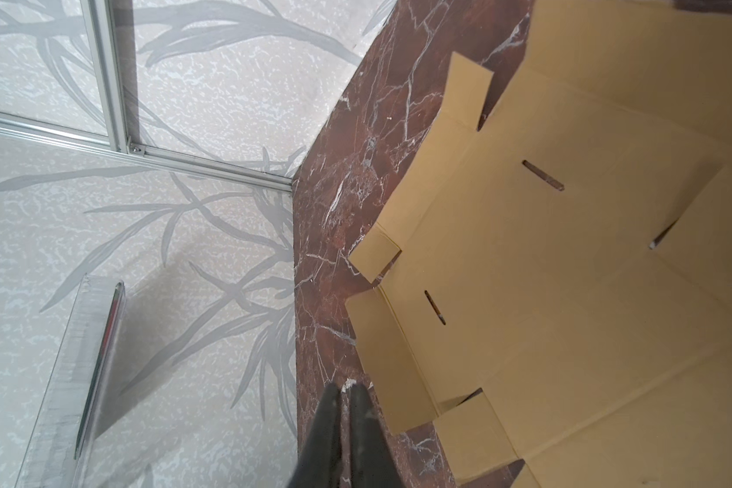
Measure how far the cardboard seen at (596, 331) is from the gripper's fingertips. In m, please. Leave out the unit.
0.182
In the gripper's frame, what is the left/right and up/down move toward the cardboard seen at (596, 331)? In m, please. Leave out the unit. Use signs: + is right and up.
(0.160, -0.047)
